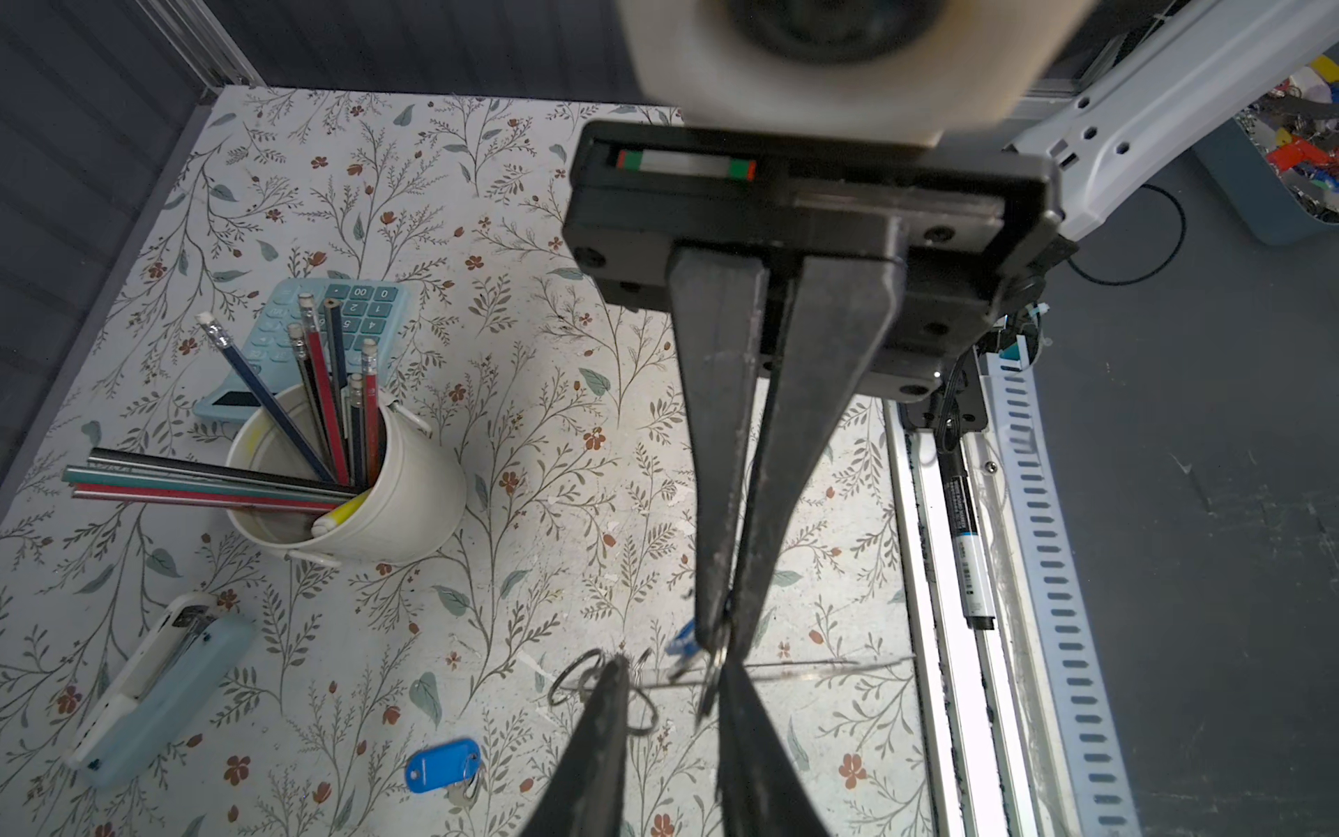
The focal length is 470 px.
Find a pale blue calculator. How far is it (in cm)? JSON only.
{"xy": [374, 300], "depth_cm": 41.9}
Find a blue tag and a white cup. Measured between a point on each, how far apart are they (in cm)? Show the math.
Blue tag: at (443, 765), depth ≈ 31.3 cm
White cup: at (406, 518), depth ≈ 30.5 cm
Offset in the image plane ≈ 15.7 cm
Depth offset = 31.3 - 30.5 = 0.8 cm
Straight-line distance = sqrt(offset in the image plane^2 + depth offset^2) = sqrt(15.7^2 + 0.8^2) = 15.7 cm
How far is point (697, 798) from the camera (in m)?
0.31
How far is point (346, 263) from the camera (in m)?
0.45
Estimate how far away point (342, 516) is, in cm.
27.5
